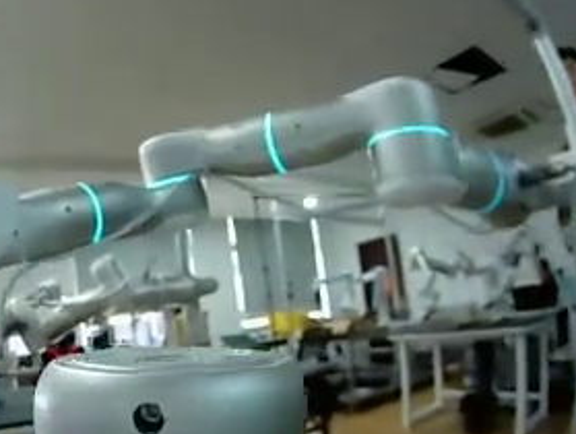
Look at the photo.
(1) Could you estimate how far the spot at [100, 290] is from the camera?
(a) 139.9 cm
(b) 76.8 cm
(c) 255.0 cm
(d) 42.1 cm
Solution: a
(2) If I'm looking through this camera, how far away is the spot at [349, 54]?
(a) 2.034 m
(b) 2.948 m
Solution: b
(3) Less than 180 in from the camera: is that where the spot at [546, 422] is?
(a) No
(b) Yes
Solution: b
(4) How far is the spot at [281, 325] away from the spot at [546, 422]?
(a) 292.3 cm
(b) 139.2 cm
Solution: a
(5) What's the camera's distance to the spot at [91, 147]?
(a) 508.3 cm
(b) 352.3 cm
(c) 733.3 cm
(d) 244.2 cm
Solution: b
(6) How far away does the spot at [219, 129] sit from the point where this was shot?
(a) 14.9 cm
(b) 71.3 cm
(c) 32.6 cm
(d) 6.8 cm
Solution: b
